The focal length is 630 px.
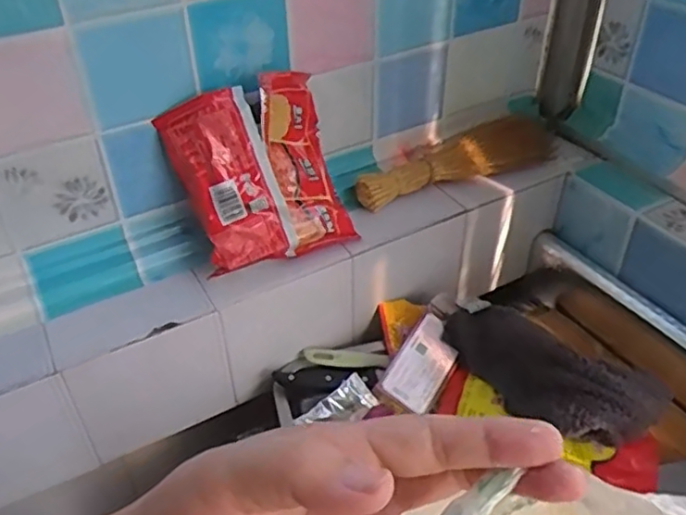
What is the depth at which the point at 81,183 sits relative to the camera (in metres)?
0.577

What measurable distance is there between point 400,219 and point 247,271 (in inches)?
7.34

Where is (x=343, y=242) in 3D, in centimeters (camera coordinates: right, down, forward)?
(0.0, -1.6, 65.4)

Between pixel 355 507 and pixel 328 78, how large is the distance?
0.532 metres

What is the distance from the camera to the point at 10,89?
52.8 cm

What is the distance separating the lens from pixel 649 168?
750 mm

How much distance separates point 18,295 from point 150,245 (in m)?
0.134

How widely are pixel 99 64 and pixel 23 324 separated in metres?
0.251

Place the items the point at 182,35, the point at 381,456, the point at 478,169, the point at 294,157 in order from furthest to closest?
the point at 478,169, the point at 294,157, the point at 182,35, the point at 381,456

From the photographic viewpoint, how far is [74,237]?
1.988ft

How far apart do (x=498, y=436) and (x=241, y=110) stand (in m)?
0.431

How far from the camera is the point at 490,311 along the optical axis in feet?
2.218

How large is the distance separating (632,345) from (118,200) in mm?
596

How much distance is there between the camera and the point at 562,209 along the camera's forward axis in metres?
0.785

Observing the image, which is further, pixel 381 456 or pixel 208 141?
pixel 208 141

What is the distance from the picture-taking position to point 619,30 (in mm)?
741

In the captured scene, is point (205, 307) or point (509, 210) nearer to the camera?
point (205, 307)

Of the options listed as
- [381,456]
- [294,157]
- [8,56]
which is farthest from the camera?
[294,157]

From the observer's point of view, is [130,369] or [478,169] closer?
[130,369]

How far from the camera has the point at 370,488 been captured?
184 millimetres

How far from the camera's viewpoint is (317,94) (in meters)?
0.651

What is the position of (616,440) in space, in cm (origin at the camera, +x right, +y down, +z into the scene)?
(23.6, 15.7, 57.2)

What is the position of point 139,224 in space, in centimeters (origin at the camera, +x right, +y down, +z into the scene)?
(-20.8, -3.4, 63.1)
